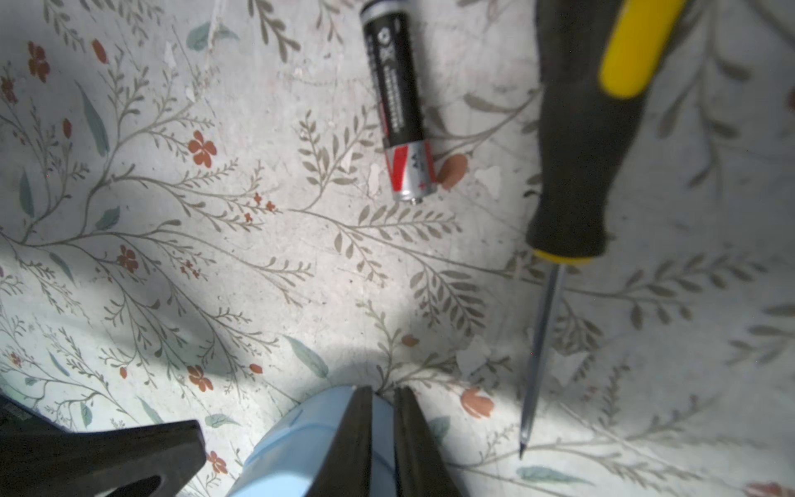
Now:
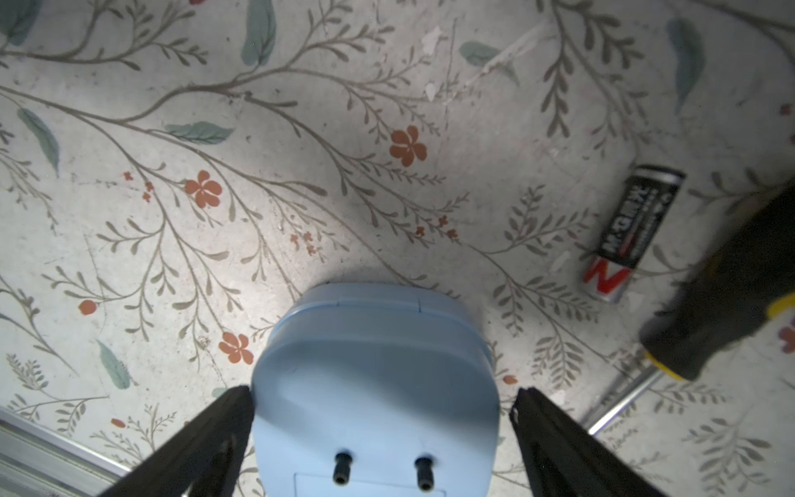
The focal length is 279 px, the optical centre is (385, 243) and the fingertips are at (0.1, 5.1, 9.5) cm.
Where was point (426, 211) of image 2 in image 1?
[242, 196]
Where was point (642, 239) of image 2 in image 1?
[393, 101]
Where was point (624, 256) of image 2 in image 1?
[389, 134]
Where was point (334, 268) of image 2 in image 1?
[216, 282]
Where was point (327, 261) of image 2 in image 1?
[208, 278]
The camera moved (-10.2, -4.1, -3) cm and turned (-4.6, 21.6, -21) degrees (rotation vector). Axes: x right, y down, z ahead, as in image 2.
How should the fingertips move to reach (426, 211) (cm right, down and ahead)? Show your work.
Match in image 1: (242, 196)
Lens distortion: small
Corrected for the turn = (242, 196) rotated by (4.6, -21.6, 21) degrees = (109, 63)
Disparity in x = 109 − 426 = -317 px
Pixels from centre = 109 − 385 = -276 px
Depth = (focal length × move right − pixels from centre × move ahead) ÷ disparity = (279 × (-10.2) − (-276) × (-3)) ÷ (-317) = (-2845.8 − 828) ÷ (-317) = -3673.8 ÷ (-317) = 11.6 cm
Right of the camera = (x − centre x) × depth ÷ focal length = (426 − 385) × 11.6 ÷ 279 = 1.7 cm
Down from the camera = (y − centre y) × depth ÷ focal length = (211 − 243) × 11.6 ÷ 279 = -1.3 cm
Offset = (right, down, depth) − fingertips = (1.7, -1.3, 11.6) − (0.1, 5.1, 9.5) = (1.6, -6.4, 2.1) cm
If I closed now, would that point be between the fingertips? no
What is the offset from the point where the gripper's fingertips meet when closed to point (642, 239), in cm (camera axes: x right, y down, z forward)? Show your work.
Match in image 1: (393, 101)
Lens distortion: small
Corrected for the turn = (393, 101) rotated by (4.6, -21.6, 21) degrees = (345, 61)
Disparity in x = 345 − 642 = -297 px
Pixels from centre = 345 − 385 = -40 px
Depth = (focal length × move right − pixels from centre × move ahead) ÷ disparity = (279 × (-10.2) − (-40) × (-3)) ÷ (-297) = (-2845.8 − 120) ÷ (-297) = -2965.8 ÷ (-297) = 10.0 cm
Right of the camera = (x − centre x) × depth ÷ focal length = (642 − 385) × 10.0 ÷ 279 = 9.2 cm
Down from the camera = (y − centre y) × depth ÷ focal length = (239 − 243) × 10.0 ÷ 279 = -0.1 cm
Offset = (right, down, depth) − fingertips = (9.2, -0.1, 10.0) − (0.1, 5.1, 9.5) = (9.1, -5.2, 0.5) cm
If I closed now, would that point be between the fingertips? no
